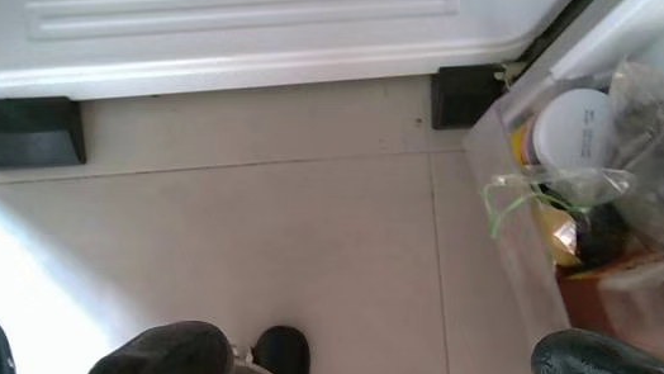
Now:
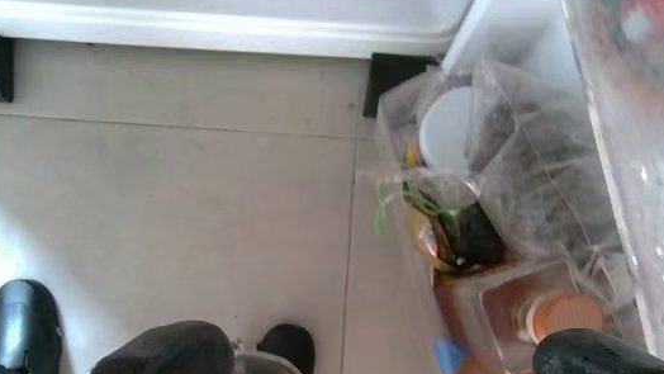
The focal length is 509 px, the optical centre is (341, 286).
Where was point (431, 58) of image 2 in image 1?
[497, 66]
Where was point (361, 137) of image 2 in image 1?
[434, 150]
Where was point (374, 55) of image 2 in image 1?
[441, 69]
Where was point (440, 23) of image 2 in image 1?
[512, 31]
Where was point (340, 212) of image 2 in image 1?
[421, 226]
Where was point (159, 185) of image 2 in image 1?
[240, 225]
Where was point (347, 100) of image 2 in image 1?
[414, 116]
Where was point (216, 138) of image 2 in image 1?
[290, 171]
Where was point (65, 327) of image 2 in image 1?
out of view
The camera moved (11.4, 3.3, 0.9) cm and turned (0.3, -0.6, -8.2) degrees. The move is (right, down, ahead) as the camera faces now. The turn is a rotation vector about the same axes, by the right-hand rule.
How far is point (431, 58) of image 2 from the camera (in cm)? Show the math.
Same point in image 1: (497, 66)
Lens distortion: small
With the camera's turn undone = (497, 66) rotated by (-0.3, 0.6, 8.2) degrees = (532, 93)
Disparity in x = 532 - 431 = 101 px
Pixels from centre = 532 - 341 = 191 px
Depth = (focal length * move right - pixels from centre * move ahead) / disparity = (509 * 11.4 - 191 * 0.9) / 101 = (5802.6 - 171.9) / 101 = 5630.7 / 101 = 55.7 cm
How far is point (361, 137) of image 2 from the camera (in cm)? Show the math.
Same point in image 1: (434, 150)
Lens distortion: small
With the camera's turn undone = (434, 150) rotated by (-0.3, 0.6, 8.2) degrees = (458, 168)
Disparity in x = 458 - 361 = 97 px
Pixels from centre = 458 - 341 = 117 px
Depth = (focal length * move right - pixels from centre * move ahead) / disparity = (509 * 11.4 - 117 * 0.9) / 97 = (5802.6 - 105.3) / 97 = 5697.3 / 97 = 58.7 cm
